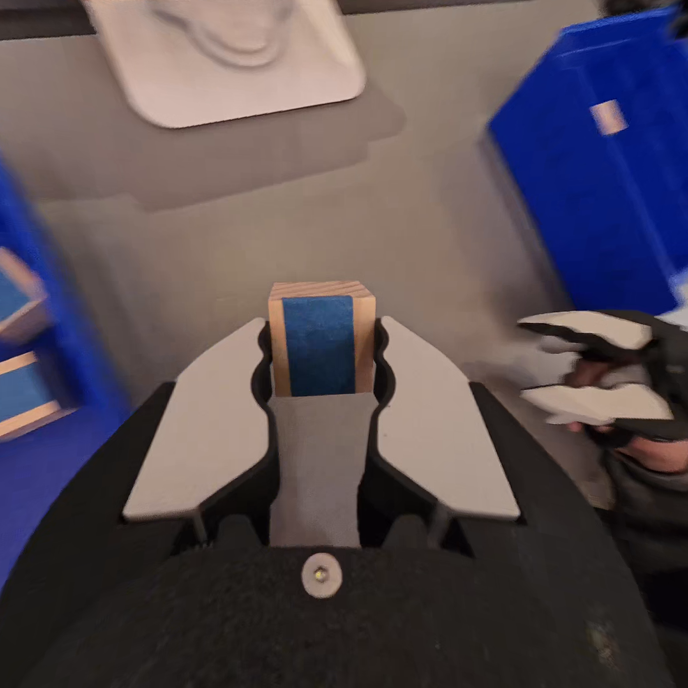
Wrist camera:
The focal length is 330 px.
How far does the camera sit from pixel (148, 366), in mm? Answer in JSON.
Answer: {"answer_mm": 243}
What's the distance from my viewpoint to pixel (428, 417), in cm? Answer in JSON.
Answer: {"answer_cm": 8.2}
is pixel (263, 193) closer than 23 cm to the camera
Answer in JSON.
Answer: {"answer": false}
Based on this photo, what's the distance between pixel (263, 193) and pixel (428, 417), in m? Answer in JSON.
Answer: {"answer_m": 0.280}
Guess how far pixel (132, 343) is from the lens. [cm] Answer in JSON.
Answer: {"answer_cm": 24.1}
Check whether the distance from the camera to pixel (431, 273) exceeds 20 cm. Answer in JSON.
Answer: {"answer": true}
